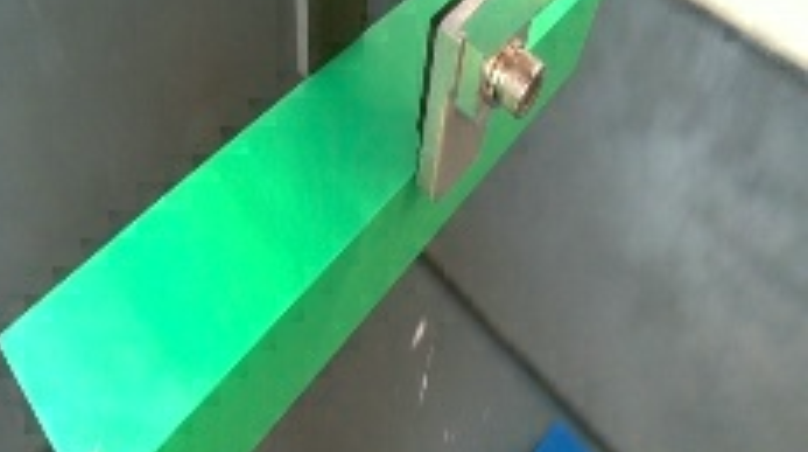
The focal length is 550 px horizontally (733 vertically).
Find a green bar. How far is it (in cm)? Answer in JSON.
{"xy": [155, 366], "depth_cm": 12.7}
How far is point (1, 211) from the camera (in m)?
0.31
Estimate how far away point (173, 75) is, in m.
0.37
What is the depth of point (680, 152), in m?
0.34
